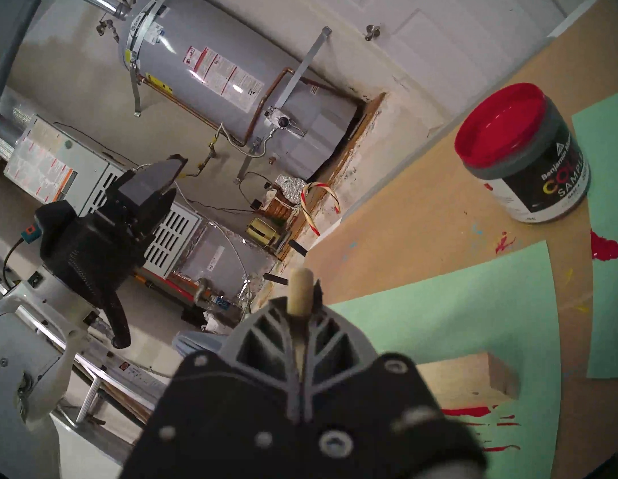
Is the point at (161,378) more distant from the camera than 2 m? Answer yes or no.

No.

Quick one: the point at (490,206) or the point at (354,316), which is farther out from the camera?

The point at (354,316).

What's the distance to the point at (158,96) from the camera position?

1.82 m.

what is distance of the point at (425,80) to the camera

1.34 m.

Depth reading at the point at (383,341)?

0.26 m.

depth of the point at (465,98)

1.30 m.

